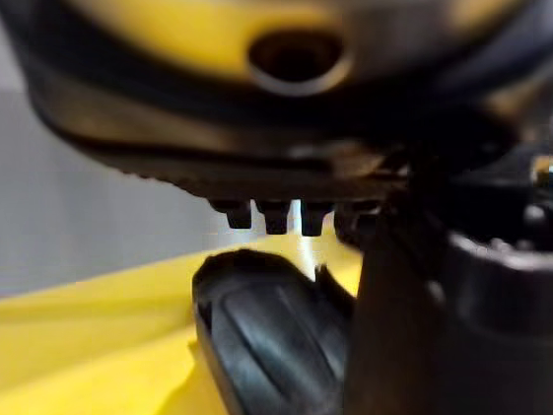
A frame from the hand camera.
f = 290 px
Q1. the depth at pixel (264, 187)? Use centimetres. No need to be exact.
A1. 8

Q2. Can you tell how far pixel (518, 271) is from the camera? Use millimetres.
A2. 38

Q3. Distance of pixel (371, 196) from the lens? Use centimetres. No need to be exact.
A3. 8

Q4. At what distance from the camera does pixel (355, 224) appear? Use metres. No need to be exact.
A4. 0.12

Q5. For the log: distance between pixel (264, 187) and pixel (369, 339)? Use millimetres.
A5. 44

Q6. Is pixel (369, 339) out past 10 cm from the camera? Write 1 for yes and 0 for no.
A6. 0

